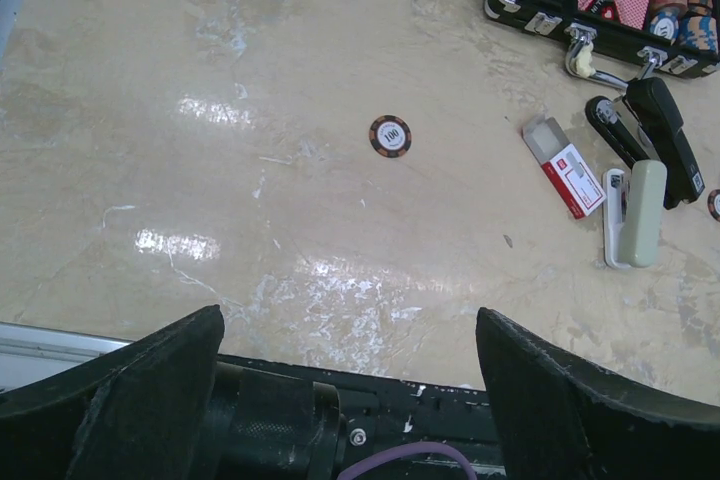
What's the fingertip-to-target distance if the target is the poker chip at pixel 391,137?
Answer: 10.7 inches from the fingertips.
